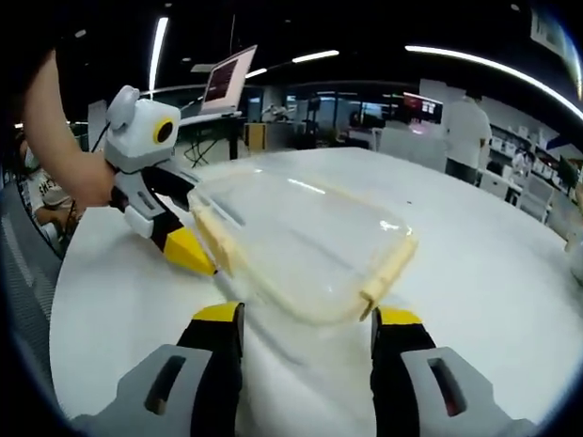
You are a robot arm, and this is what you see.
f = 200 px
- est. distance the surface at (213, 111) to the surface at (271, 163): 13 inches
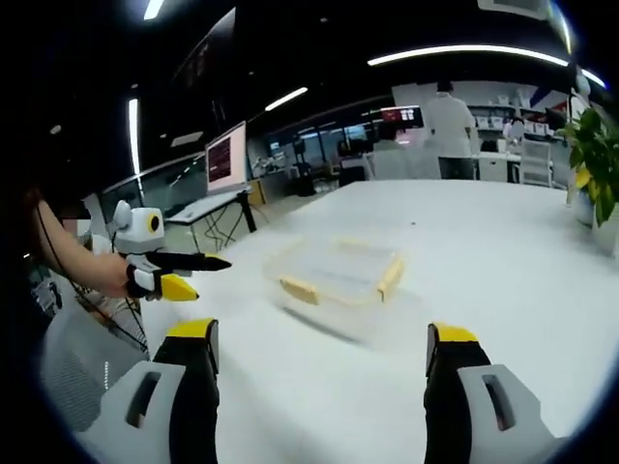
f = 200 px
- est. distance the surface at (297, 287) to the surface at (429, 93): 217 inches
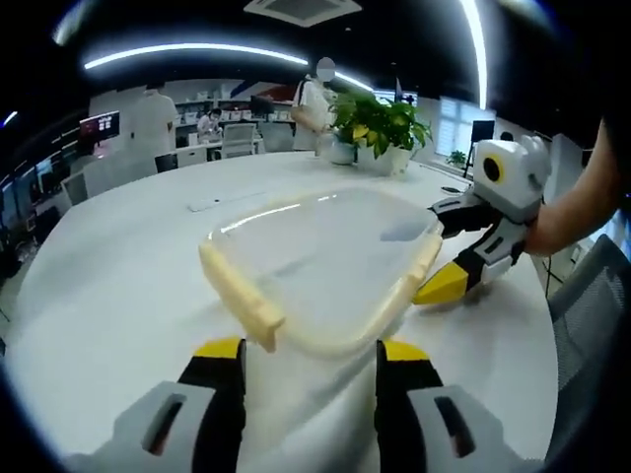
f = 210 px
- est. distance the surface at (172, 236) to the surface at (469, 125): 235 inches
